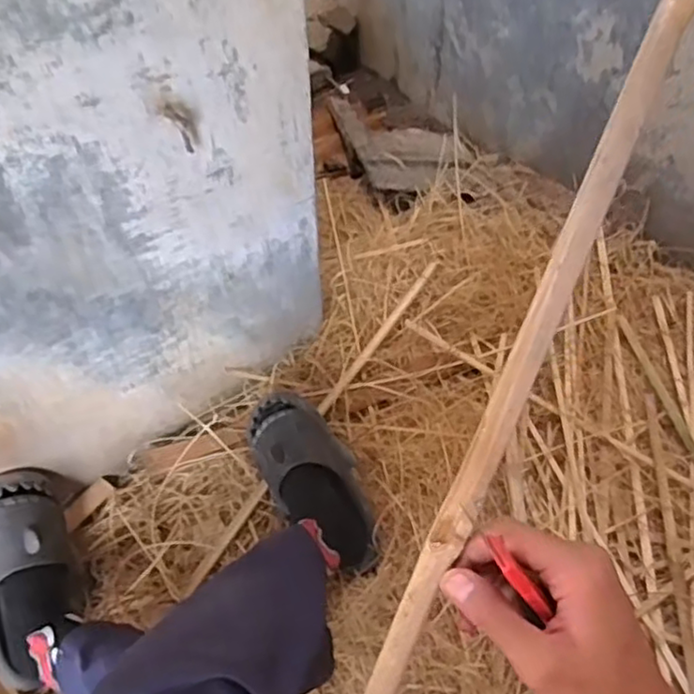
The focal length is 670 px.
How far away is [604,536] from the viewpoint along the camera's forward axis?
0.946m

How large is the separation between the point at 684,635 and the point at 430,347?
58.9cm

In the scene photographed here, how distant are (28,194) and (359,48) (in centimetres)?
133.8

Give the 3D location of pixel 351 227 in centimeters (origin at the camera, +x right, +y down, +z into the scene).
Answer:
(1.1, -24.3, 142.9)

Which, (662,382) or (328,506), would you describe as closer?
(328,506)

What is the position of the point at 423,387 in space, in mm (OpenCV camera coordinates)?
(130, 71, 1129)

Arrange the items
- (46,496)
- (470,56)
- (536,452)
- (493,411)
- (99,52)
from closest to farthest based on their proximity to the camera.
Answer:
(493,411) → (99,52) → (46,496) → (536,452) → (470,56)

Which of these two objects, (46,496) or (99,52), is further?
(46,496)

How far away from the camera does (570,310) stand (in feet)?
3.980

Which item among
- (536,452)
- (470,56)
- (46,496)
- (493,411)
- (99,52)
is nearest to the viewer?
(493,411)

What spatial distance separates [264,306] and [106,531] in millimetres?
409

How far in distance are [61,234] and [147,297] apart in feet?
0.485

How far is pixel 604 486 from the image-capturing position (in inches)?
39.36

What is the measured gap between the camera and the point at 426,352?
1.168m

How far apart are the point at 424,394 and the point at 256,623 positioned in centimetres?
56.8

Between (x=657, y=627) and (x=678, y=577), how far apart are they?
0.081 m

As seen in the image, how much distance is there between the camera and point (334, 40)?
1743 mm

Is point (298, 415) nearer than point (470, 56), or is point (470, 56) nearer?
point (298, 415)

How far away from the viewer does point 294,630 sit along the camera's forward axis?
0.640m

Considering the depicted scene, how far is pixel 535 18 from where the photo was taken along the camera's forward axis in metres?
1.367

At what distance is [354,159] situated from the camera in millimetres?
1549

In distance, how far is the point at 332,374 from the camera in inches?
45.52

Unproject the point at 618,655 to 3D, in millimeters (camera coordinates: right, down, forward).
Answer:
(137, 155, 318)
